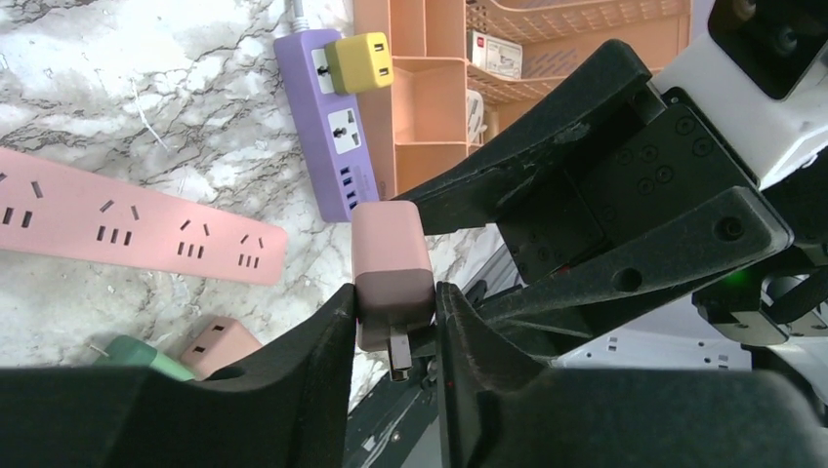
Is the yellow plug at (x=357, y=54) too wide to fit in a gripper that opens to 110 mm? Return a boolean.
false
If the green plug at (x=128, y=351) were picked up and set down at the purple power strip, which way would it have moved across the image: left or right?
right
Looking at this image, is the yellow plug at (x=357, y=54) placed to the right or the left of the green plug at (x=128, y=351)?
right
